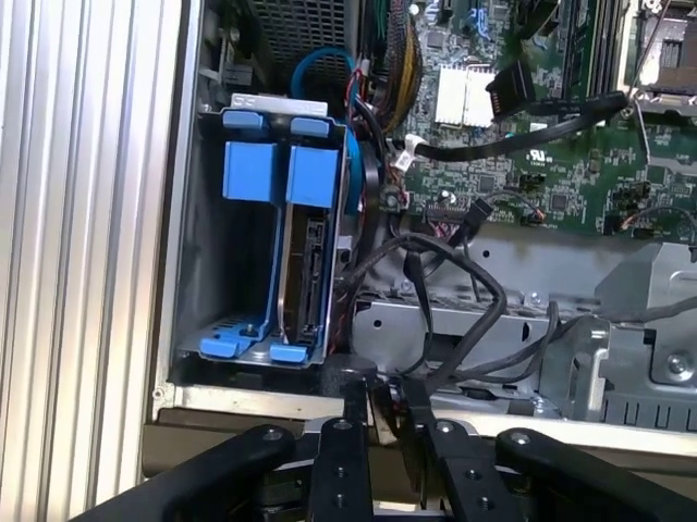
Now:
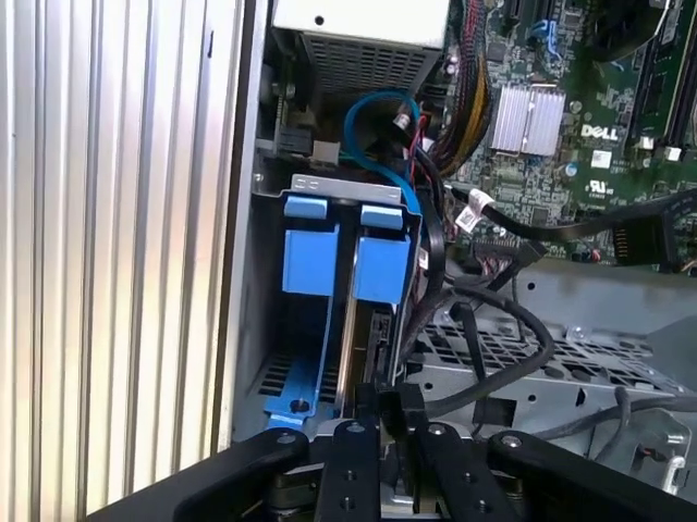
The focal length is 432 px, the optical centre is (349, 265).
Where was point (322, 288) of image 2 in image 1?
[260, 195]
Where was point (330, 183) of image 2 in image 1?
[265, 100]
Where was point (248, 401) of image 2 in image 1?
[199, 332]
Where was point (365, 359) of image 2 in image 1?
[302, 265]
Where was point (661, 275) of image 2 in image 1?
[607, 239]
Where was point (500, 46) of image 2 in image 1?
[438, 34]
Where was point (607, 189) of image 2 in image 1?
[546, 158]
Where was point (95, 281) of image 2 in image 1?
[70, 260]
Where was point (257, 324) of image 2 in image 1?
[211, 259]
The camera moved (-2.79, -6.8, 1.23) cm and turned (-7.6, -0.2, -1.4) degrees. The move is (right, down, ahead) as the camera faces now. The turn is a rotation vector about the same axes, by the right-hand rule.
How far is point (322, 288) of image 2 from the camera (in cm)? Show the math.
Match in image 1: (260, 195)
Lens distortion: small
Without the rotation = (260, 195) rotated by (7.6, 0.2, 1.4) degrees = (261, 132)
Shift in y = 132 - 288 = -156 px
Pixels from centre = 132 - 265 = -133 px
Depth = (focal length · move down - pixels from centre · move ahead) / shift = (432 · (-6.8) - (-133) · 1.23) / (-156) = (-2937.6 - (-163.59)) / (-156) = -2774.01 / (-156) = 17.8 cm
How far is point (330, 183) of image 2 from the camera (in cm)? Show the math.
Match in image 1: (265, 100)
Lens distortion: small
Without the rotation = (265, 100) rotated by (7.6, 0.2, 1.4) degrees = (266, 28)
Shift in y = 28 - 183 = -155 px
Pixels from centre = 28 - 265 = -237 px
Depth = (focal length · move down - pixels from centre · move ahead) / shift = (432 · (-6.8) - (-237) · 1.23) / (-155) = (-2937.6 - (-291.51)) / (-155) = -2646.09 / (-155) = 17.1 cm
